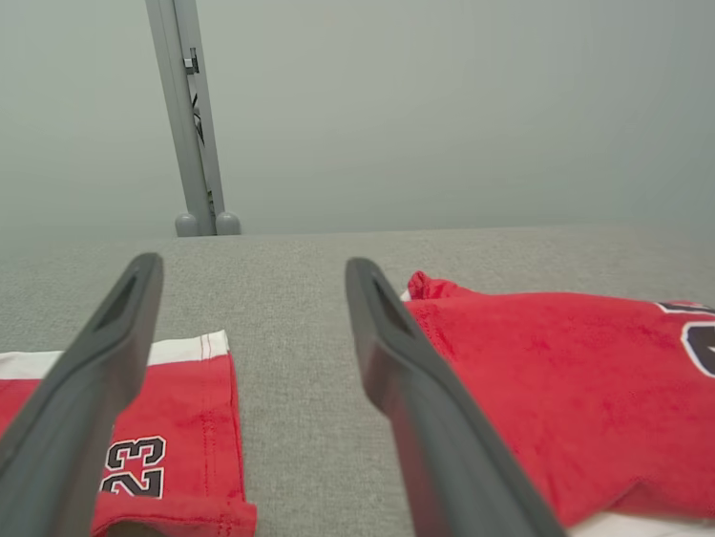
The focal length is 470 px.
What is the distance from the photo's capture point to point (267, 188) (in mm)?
723

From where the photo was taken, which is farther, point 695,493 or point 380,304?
point 695,493

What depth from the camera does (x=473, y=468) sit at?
0.228ft

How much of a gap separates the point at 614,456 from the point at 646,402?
44mm

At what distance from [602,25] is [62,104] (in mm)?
738

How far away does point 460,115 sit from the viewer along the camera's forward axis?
2.204 ft

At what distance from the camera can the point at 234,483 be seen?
223 millimetres

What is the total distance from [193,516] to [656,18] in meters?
0.726

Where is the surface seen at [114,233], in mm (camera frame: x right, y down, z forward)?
(-422, -60, 752)

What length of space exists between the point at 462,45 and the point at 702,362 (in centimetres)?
48.2

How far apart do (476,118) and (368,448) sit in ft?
1.783

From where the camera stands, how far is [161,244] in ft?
1.464

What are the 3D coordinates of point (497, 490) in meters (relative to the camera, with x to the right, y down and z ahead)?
(0.018, 0.029, 0.067)

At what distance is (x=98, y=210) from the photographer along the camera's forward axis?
72.6 centimetres

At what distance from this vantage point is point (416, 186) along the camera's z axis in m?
0.732

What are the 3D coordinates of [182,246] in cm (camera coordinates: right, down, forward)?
(-17.1, -2.2, 43.7)

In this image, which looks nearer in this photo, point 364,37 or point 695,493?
point 695,493

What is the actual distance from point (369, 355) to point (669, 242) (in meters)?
0.462

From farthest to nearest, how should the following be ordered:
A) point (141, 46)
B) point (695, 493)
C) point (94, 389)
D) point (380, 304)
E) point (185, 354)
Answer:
point (141, 46) > point (185, 354) > point (695, 493) > point (380, 304) > point (94, 389)

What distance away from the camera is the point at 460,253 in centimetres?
43.2

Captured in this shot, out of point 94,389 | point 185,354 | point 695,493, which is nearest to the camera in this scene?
point 94,389

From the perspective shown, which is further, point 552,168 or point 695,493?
point 552,168

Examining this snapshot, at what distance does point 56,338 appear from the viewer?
11.94 inches
